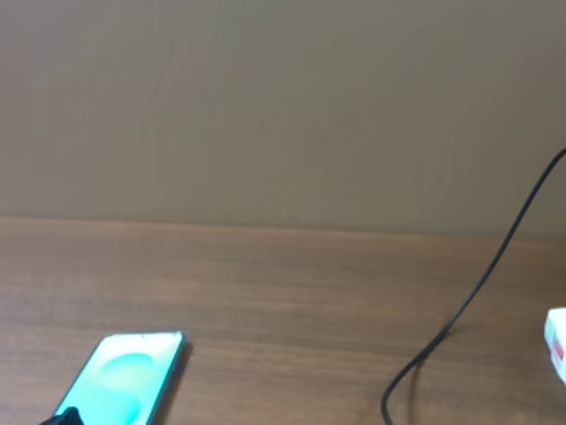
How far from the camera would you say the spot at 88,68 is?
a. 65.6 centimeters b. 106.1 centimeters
a.
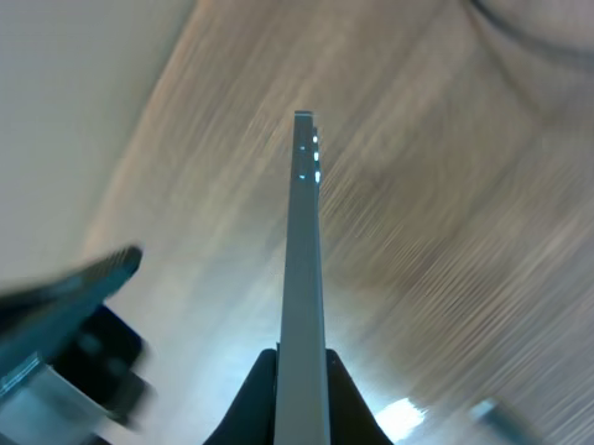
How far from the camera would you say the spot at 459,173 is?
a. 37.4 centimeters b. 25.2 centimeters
b.
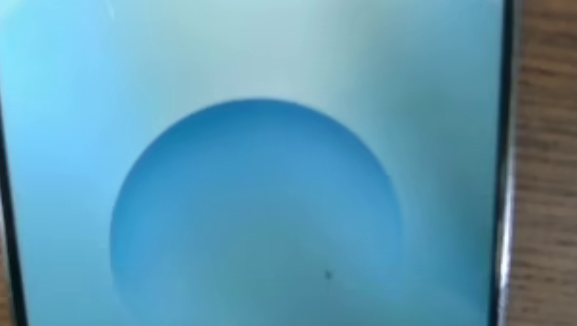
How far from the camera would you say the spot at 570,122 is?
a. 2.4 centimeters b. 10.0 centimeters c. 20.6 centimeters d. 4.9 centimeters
b.
